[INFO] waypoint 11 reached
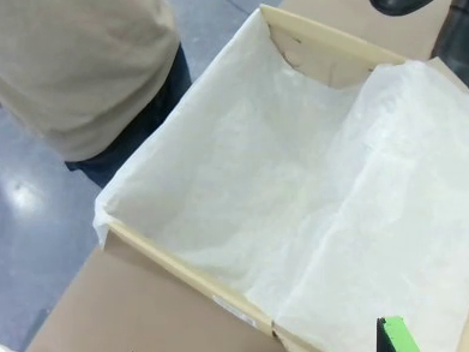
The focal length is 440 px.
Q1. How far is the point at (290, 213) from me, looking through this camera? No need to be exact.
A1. 21 in.

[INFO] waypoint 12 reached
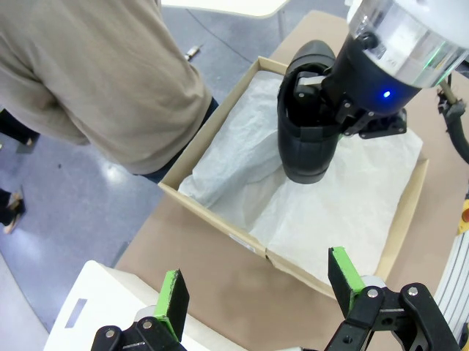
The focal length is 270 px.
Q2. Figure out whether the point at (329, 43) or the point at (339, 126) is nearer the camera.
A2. The point at (339, 126).

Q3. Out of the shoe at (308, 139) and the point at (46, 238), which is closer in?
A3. The shoe at (308, 139).

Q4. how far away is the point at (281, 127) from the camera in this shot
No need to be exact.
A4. 12 in.

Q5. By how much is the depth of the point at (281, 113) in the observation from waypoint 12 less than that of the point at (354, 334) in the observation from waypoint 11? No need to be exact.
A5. 3 in.

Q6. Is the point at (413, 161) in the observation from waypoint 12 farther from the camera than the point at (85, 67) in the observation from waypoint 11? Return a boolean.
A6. False

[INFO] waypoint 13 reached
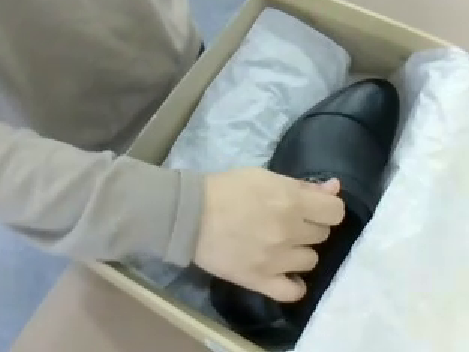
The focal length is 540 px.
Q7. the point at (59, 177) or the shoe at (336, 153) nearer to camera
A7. The point at (59, 177).

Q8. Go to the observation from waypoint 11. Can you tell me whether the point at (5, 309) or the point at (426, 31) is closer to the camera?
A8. The point at (426, 31).

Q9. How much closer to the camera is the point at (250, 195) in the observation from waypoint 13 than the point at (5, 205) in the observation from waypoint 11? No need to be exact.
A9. 55 in.

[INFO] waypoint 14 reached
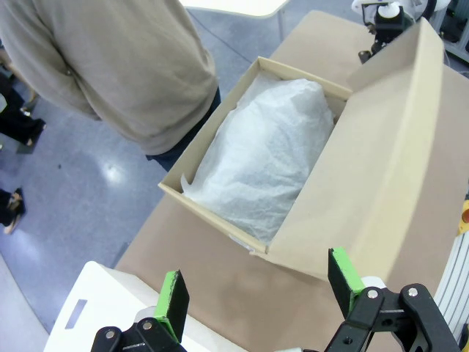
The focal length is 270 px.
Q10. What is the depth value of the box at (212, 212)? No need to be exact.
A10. 16 in.

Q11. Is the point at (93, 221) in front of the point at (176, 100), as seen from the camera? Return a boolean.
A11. False

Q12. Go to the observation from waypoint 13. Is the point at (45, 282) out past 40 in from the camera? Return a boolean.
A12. True

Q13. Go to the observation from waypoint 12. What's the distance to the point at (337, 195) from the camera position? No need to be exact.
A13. 16 in.

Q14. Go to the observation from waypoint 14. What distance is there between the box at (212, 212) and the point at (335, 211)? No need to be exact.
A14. 8 in.

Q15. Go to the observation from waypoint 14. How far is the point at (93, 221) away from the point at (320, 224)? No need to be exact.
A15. 70 in.

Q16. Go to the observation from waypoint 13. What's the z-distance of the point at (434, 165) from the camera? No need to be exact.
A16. 17 in.

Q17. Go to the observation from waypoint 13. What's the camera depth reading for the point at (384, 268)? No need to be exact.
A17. 15 in.

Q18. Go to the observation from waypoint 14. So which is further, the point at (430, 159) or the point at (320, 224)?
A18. The point at (430, 159).

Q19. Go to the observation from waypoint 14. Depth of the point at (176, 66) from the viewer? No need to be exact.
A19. 22 in.

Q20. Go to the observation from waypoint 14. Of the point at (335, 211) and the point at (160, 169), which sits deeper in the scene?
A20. The point at (160, 169).

